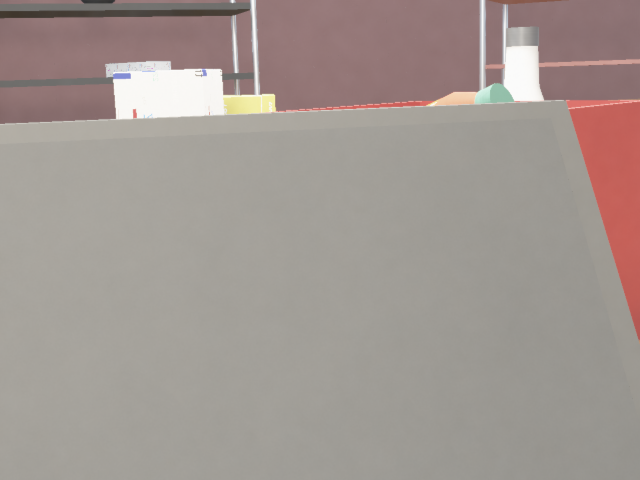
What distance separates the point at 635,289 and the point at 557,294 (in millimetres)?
316

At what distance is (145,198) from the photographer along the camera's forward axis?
0.287 meters

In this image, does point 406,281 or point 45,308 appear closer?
point 45,308

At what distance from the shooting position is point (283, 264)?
286 millimetres

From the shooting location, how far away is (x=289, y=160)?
0.992ft

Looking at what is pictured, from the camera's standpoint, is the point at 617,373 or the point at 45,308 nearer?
the point at 45,308

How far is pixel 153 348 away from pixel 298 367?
4.7 centimetres

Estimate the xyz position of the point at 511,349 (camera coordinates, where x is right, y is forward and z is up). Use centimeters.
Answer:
(6.6, 28.6, -3.8)

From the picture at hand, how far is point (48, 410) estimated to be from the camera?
0.254m

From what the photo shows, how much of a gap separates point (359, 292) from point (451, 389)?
0.147 ft

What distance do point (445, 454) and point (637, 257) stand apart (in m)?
0.364

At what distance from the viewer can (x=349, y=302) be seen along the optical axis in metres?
0.284

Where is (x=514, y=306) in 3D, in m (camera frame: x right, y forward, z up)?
(0.068, 0.293, -0.023)

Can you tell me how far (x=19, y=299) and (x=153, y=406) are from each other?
0.056 m

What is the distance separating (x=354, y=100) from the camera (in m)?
4.241

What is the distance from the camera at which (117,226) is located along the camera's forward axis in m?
0.282

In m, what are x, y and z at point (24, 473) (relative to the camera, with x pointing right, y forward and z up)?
(-0.087, 0.246, -0.069)

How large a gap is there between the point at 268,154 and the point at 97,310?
83 mm

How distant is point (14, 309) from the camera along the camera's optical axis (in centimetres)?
26.5

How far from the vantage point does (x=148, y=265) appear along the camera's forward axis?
278 millimetres
